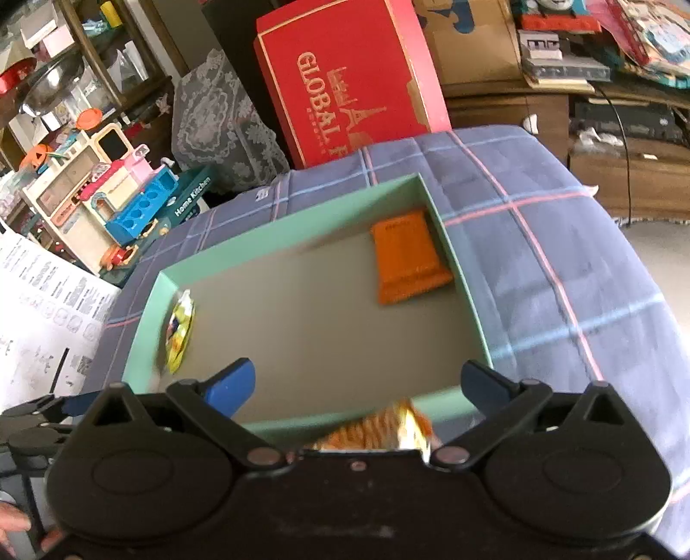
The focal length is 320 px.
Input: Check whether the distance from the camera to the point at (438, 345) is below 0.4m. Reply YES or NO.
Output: YES
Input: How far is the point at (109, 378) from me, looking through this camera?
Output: It's 0.390m away.
